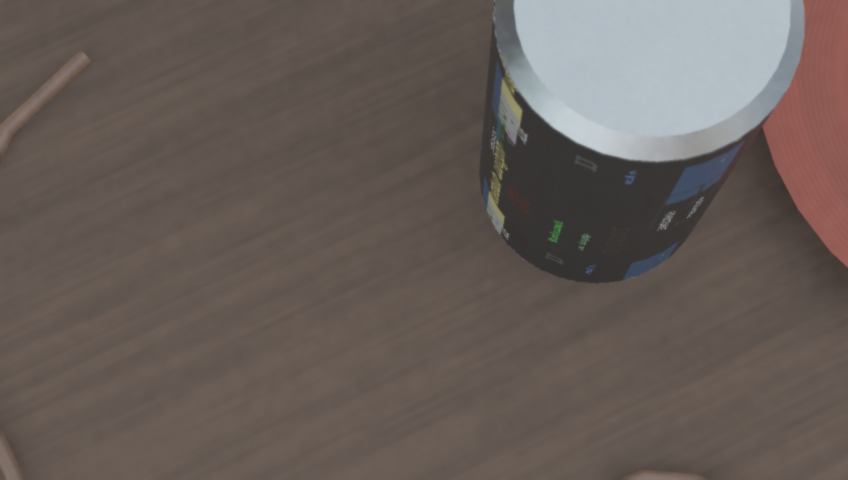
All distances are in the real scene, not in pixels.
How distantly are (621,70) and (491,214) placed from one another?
0.11 m

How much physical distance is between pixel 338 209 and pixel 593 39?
0.14 metres

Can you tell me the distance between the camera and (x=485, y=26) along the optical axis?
0.42 m

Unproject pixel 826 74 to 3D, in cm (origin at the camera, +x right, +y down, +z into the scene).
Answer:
(11.7, -4.8, 40.9)

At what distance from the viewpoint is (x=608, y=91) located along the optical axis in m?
0.29

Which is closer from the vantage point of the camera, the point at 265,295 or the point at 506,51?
the point at 506,51

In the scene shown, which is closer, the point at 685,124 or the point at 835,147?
the point at 685,124

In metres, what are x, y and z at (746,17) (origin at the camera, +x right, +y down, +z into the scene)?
(0.067, -0.047, 0.294)

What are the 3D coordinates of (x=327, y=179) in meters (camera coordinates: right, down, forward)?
(-0.028, -0.018, 0.414)

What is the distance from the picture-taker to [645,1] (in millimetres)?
295

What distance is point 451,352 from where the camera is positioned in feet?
1.31

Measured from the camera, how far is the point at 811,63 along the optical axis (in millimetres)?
409

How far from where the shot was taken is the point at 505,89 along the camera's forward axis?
306 millimetres

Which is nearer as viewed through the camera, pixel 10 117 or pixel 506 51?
pixel 506 51

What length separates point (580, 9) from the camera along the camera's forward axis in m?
0.29

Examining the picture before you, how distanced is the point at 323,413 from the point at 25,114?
126 millimetres

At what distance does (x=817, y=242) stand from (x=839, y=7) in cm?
7.0

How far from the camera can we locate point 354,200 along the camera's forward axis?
0.41 metres

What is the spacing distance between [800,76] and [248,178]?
0.16m

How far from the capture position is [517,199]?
14.07 inches

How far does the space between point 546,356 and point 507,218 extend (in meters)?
0.04
